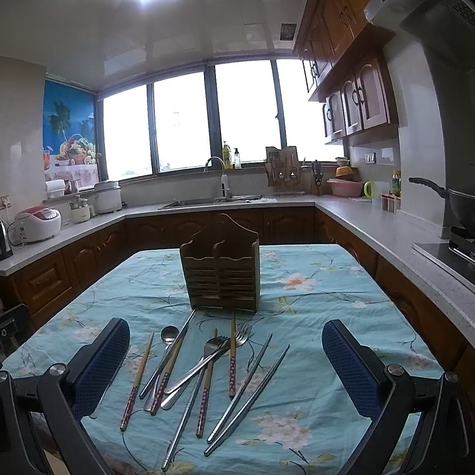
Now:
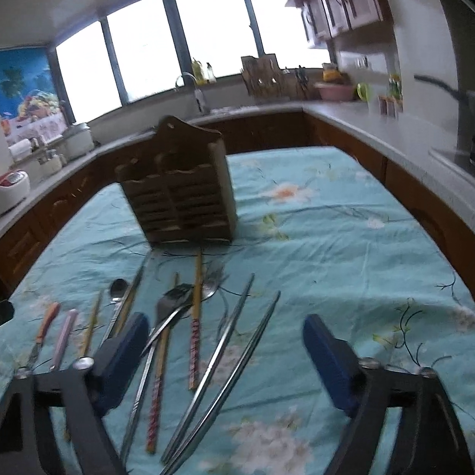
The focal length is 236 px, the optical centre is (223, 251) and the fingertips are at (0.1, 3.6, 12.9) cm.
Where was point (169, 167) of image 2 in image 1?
[221, 253]
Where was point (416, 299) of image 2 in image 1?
[380, 349]
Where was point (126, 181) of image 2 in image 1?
[187, 257]
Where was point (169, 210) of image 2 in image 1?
[213, 284]
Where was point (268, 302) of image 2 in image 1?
[281, 350]
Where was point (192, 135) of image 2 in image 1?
[237, 232]
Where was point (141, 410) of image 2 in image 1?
[192, 410]
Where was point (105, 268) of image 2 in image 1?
[153, 317]
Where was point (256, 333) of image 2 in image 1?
[273, 367]
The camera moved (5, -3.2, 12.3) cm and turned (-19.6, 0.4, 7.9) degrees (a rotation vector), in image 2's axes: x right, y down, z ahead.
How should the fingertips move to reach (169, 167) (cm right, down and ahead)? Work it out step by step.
In image 1: (221, 253)
Lens distortion: small
With the camera's turn undone = (221, 253) rotated by (19.6, -0.4, -7.9) degrees = (214, 170)
Disparity in x = 214 − 169 = 45 px
Pixels from centre = 214 − 223 = -9 px
Depth = (focal length × move right − pixels from centre × move ahead) ÷ disparity = (236 × 5 − (-9) × 12.3) ÷ 45 = (1180 − (-110.7)) ÷ 45 = 1290.7 ÷ 45 = 28.7 cm
Right of the camera ≈ -7.0 cm
Down from the camera ≈ -11.0 cm
Offset = (right, down, depth) − fingertips = (-7.0, -11.0, 28.7) − (0.1, 3.6, 12.9) = (-7.1, -14.6, 15.8) cm
Is that point where the fingertips would close? no
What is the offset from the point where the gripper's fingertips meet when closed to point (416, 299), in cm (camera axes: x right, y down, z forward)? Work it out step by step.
In image 1: (380, 349)
Lens distortion: too large to triangulate
Depth ≈ 16.7 cm
Right of the camera ≈ 18.7 cm
Down from the camera ≈ 4.6 cm
Offset = (right, down, depth) − fingertips = (18.7, 4.6, 16.7) − (0.1, 3.6, 12.9) = (18.6, 1.0, 3.8) cm
Is that point where the fingertips would close? no
